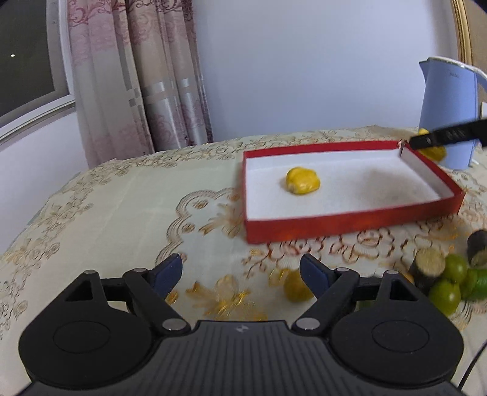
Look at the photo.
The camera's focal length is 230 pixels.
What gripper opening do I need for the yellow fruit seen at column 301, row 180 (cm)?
I'd put it at 4.7 centimeters.
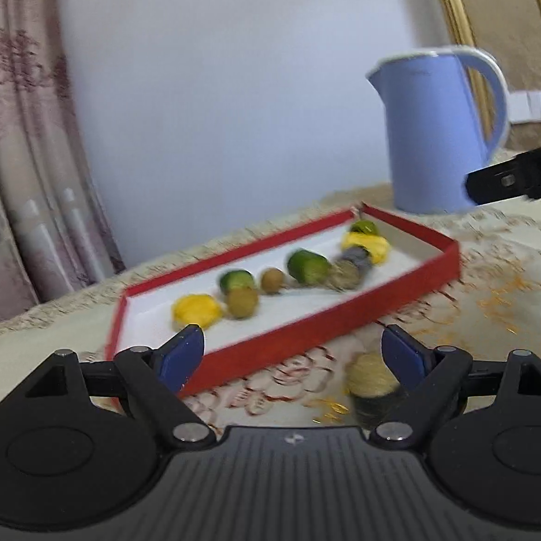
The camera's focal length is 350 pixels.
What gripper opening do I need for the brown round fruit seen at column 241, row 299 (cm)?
I'd put it at 2.8 centimeters.
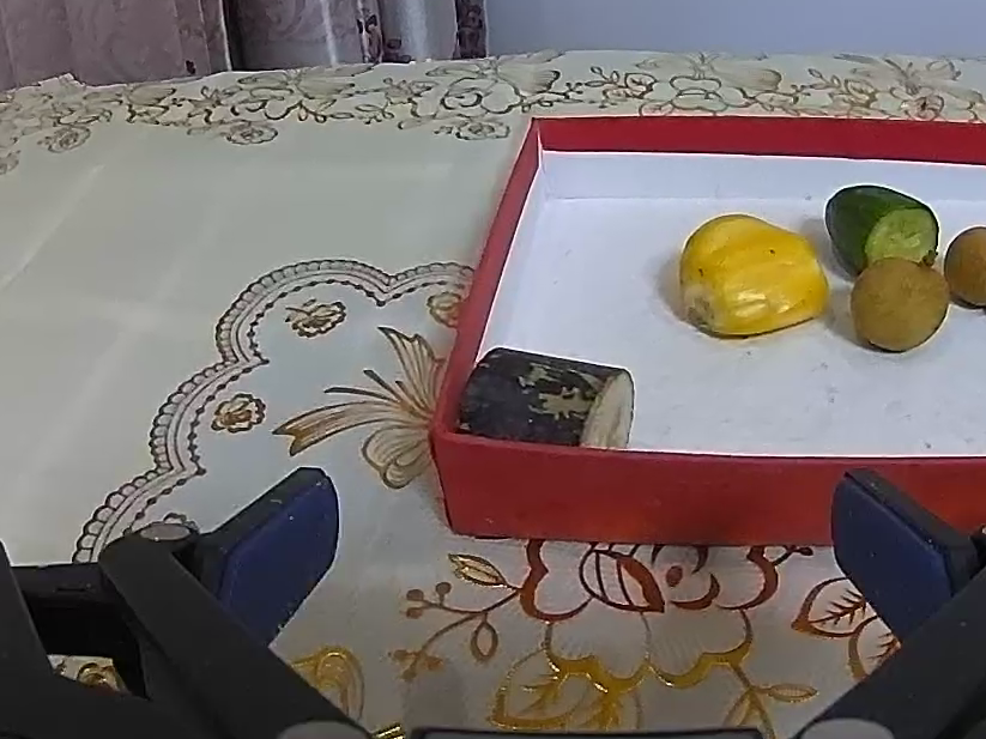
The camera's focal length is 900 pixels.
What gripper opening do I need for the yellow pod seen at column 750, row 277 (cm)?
I'd put it at 4.5 centimeters.
